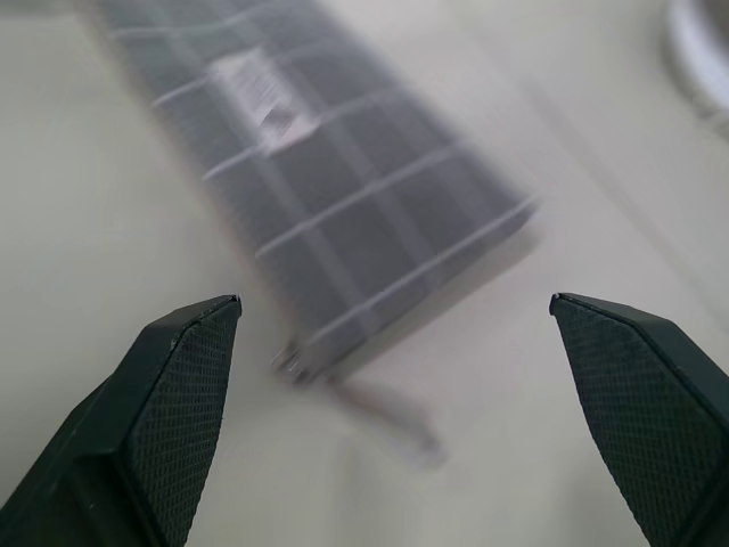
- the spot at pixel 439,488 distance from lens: 15 cm.
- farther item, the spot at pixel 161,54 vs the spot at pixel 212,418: The spot at pixel 161,54.
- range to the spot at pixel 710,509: 6 cm.
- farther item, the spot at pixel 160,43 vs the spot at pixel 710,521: The spot at pixel 160,43.
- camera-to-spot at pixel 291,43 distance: 25 cm.
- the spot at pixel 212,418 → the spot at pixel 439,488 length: 10 cm.
